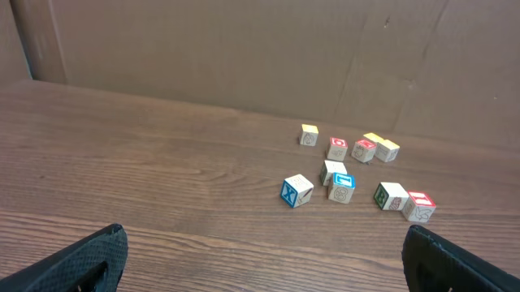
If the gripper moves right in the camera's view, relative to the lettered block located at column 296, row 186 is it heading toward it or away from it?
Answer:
toward it
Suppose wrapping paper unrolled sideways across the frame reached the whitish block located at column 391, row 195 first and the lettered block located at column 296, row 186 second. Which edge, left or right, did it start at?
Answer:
right
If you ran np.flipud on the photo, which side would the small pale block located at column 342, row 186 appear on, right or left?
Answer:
right
